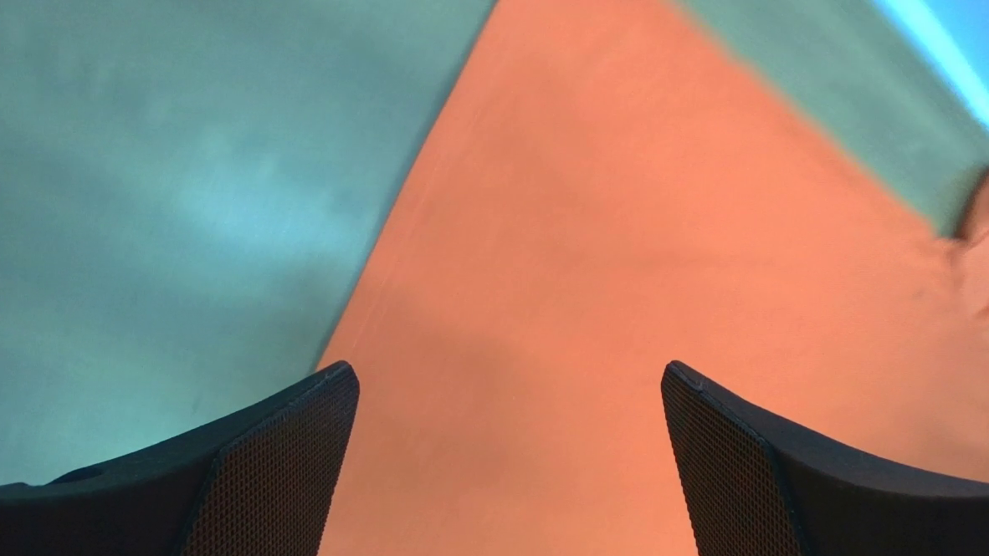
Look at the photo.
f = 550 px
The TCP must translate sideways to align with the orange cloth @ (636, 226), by 6.6 cm right.
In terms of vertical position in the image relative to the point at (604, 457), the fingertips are further up.
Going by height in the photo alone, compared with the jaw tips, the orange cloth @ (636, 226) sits higher.
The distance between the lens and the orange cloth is 30.8 cm.
